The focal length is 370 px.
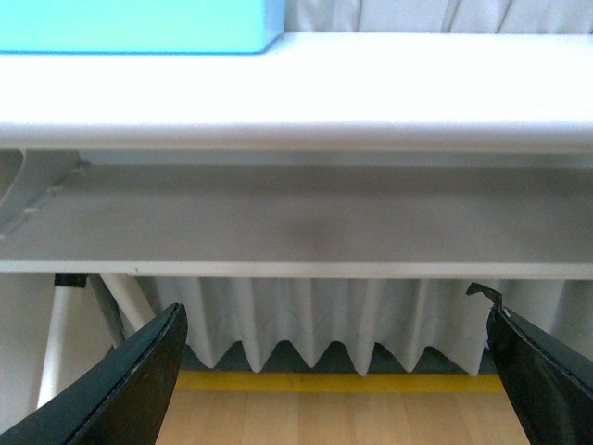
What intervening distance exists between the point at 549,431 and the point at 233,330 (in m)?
0.767

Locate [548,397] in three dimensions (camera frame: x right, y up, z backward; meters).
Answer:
(0.053, -0.036, -0.077)

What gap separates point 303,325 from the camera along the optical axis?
2.621ft

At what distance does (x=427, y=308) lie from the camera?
79.6 cm

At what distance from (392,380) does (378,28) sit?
28.19 inches

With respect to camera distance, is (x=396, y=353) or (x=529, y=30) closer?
(x=529, y=30)

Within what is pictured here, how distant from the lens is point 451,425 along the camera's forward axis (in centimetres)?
77.4

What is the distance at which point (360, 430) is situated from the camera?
772mm

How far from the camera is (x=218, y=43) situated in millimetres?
321

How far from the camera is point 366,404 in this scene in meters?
0.810

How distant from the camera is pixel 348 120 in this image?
0.210m

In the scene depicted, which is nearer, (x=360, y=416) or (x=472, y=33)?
(x=472, y=33)

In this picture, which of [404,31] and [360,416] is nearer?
[404,31]

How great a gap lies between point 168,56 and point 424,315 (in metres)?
0.712

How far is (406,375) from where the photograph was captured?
2.781 ft

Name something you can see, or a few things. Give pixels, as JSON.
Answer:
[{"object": "teal bin", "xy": [140, 25]}]

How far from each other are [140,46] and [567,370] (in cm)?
36.5

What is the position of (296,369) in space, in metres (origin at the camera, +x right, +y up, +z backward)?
(0.000, -0.330, -0.861)
